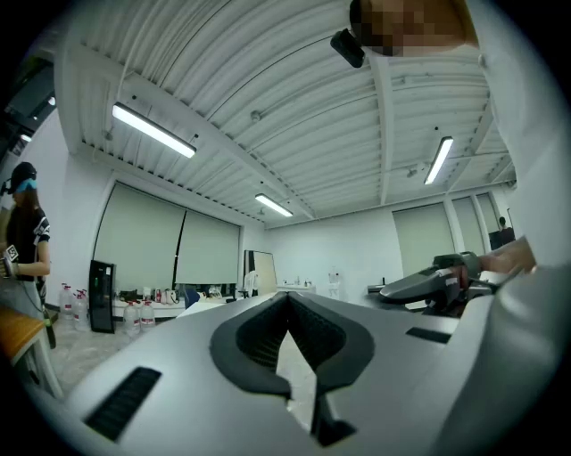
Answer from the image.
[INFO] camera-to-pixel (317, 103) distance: 1.25 m.
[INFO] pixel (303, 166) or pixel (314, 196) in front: Pixel (303, 166).
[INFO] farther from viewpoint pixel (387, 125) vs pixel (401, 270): Pixel (401, 270).
